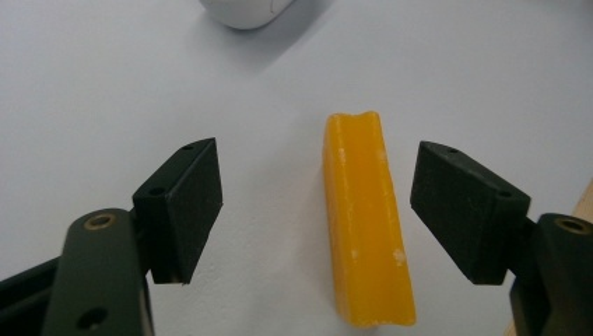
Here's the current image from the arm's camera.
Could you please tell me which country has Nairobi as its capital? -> Kenya
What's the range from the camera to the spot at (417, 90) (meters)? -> 0.255
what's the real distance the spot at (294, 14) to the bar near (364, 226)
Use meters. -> 0.228
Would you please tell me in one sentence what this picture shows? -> A yellow-orange bar with a grooved end lies on a white surface between two black gripper jaws, with part of a white object at the top edge.
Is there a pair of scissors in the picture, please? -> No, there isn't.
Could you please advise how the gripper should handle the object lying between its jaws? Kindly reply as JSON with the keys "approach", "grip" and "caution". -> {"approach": "Centre the jaws on either side of the bar", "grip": "Close evenly on its two long sides", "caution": "Use gentle pressure to avoid marking or breaking it"}
